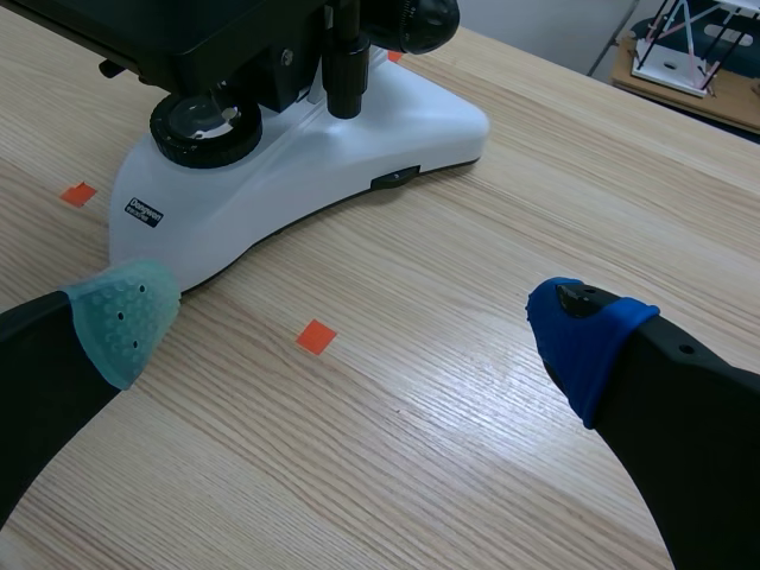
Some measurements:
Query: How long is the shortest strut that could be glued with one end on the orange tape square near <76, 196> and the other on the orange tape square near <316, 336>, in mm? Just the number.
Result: 196
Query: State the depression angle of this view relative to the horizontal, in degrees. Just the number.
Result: 59
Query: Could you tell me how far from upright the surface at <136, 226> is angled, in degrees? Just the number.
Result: 65
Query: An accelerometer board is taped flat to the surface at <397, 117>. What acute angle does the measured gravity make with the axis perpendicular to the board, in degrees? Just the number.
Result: 14
